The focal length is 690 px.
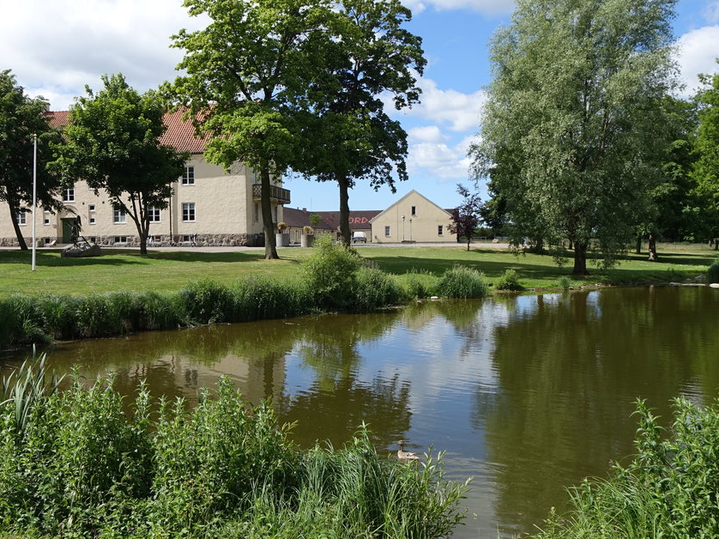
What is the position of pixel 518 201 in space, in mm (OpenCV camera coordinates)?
(8554, -3696, 37675)

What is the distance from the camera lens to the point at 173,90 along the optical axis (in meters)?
34.3

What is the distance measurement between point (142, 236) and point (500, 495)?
34300 mm

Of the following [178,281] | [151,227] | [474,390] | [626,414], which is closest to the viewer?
[626,414]

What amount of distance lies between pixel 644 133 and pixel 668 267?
1532cm

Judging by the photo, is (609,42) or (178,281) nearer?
(178,281)

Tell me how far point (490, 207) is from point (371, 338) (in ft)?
147

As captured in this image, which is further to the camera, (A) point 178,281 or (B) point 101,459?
(A) point 178,281

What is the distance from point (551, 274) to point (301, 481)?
35280 mm

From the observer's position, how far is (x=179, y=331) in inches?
790

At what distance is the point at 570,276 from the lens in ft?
125

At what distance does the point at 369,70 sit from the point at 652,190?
1969 centimetres

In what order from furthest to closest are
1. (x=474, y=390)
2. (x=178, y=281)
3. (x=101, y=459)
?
(x=178, y=281) → (x=474, y=390) → (x=101, y=459)

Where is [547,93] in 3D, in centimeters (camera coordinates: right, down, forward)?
(911, -857, 3385)

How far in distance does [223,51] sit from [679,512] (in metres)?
31.4

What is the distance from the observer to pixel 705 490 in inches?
215

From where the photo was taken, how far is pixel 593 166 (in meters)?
34.5

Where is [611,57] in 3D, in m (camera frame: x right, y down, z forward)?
(12.20, -10.33, 34.00)

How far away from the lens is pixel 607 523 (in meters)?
6.26

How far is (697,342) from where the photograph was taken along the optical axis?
60.9 feet

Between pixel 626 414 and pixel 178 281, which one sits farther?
pixel 178 281

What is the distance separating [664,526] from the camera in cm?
580

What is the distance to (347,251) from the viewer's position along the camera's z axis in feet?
83.6
